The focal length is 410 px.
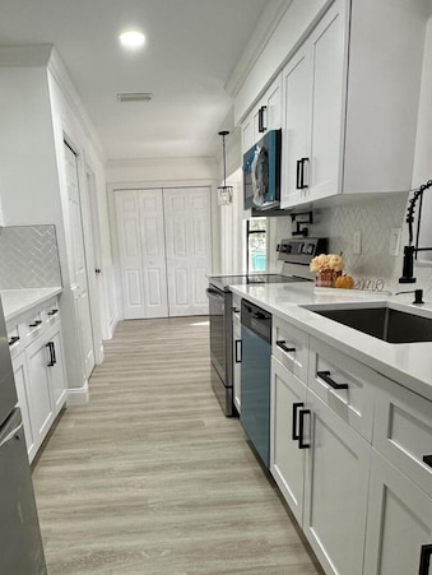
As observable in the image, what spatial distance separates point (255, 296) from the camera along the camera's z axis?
7.52ft

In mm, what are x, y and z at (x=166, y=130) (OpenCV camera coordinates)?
(-650, -1803, 5401)

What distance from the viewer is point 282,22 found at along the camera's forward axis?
2.84 m

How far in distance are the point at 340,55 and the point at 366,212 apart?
80 cm

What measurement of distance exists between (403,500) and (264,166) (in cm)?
262

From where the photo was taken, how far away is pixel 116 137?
219 inches

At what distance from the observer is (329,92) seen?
2313 millimetres

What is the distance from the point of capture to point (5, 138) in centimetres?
305

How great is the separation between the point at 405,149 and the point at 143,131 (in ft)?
12.6

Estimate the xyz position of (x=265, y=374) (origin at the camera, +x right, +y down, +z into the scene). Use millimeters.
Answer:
(238, 455, 2068)

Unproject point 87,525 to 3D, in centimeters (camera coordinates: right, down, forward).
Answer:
(-61, 113, 174)

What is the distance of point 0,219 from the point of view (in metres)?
2.98

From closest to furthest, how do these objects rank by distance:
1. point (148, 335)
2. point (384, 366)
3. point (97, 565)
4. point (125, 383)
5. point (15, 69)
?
point (384, 366) < point (97, 565) < point (15, 69) < point (125, 383) < point (148, 335)

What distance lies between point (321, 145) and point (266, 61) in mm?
1109

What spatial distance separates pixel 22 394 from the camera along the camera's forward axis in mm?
2138

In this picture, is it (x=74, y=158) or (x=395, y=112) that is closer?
(x=395, y=112)

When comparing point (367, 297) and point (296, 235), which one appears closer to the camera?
point (367, 297)

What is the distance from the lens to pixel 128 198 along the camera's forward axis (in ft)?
22.1

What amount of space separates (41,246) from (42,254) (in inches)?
2.3

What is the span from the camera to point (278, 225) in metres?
4.04

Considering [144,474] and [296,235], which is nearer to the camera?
[144,474]

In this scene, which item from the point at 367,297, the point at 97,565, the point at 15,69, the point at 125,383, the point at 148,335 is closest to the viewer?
the point at 97,565

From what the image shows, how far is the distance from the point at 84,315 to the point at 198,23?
243cm
